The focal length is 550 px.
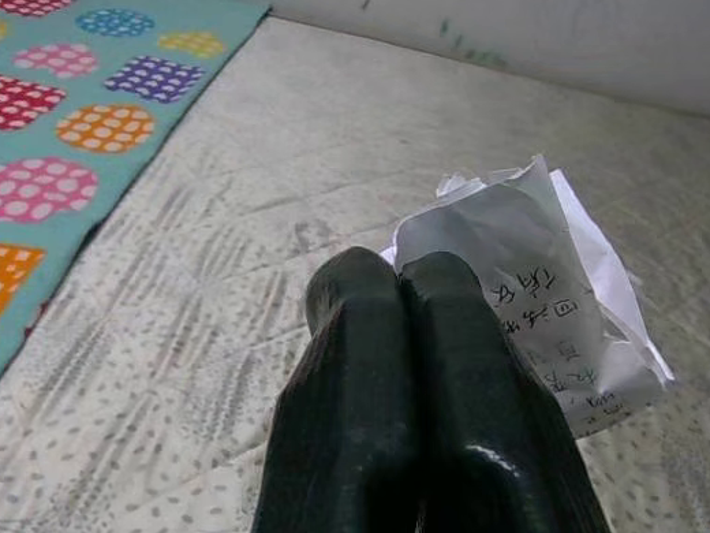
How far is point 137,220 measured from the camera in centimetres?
62.1

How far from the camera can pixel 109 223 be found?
0.609 meters

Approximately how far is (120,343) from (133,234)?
0.493 ft

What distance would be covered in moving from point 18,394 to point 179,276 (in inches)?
7.06

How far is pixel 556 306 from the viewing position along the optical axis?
11.3cm

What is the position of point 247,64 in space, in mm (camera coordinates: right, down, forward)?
(-188, -352, 963)

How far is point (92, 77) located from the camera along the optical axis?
82.2 centimetres

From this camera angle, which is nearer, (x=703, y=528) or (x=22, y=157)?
(x=703, y=528)

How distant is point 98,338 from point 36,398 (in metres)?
0.071

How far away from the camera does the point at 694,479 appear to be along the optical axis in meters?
0.513

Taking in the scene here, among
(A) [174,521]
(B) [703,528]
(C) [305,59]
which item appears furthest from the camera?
(C) [305,59]

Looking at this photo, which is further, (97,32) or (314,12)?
(314,12)

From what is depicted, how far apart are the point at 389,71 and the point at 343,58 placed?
0.094 m

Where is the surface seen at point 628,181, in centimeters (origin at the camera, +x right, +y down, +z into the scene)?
(45.1, -14.1, 91.8)

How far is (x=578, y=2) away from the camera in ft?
3.637

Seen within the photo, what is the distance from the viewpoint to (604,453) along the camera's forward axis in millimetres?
514

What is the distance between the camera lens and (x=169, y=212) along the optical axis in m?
0.642

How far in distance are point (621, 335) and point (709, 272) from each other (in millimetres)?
790

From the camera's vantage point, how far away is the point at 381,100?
0.961 metres

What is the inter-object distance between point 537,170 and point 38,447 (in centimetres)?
44.3

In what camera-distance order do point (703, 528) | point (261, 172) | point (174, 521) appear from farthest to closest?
point (261, 172) > point (703, 528) > point (174, 521)

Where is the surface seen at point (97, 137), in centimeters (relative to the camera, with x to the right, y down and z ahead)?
(-33.6, -16.8, 71.9)

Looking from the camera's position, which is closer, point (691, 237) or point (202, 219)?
point (202, 219)
